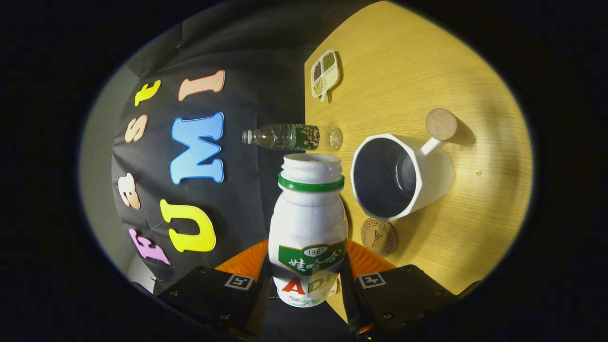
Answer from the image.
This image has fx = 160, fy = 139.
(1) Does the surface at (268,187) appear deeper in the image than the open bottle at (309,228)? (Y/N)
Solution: Y
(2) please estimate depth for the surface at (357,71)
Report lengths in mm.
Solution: 240 millimetres.
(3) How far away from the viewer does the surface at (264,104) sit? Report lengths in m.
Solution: It's roughly 0.612 metres from the lens.
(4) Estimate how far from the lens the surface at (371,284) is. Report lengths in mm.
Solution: 59 millimetres from the camera.
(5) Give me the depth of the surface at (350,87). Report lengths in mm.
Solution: Around 275 millimetres.
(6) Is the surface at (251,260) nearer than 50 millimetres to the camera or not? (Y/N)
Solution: N
